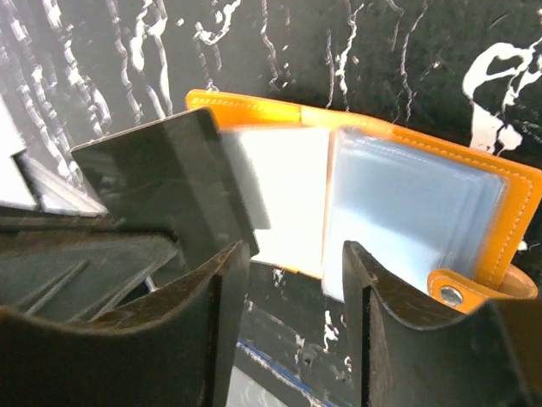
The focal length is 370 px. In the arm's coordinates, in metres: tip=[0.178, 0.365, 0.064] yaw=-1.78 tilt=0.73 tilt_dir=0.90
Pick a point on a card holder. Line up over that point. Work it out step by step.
Card holder: pixel (477, 280)
Spot straight below the gripper: (344, 208)
Offset right in the image: about 0.063 m
Offset up in the image: about -0.012 m
Image right, in the arm's axes = (cos(yaw), sin(yaw)) = (cos(-1.78), sin(-1.78)) = (-0.208, -0.978)
Image up, in the arm's axes = (-sin(yaw), cos(yaw)) = (0.978, -0.208)
Move = offset right * image right + offset up * image up = 0.063 * (-0.208, -0.978) + (-0.012) * (0.978, -0.208) = (-0.025, -0.059) m
Target = tip + move = (0.178, 0.365) + (-0.025, -0.059) = (0.153, 0.306) m
Length of the move = sqrt((-0.025)^2 + (-0.059)^2) = 0.064 m
Lined up to begin with (within 0.02 m)? 0.064 >= 0.02, so no
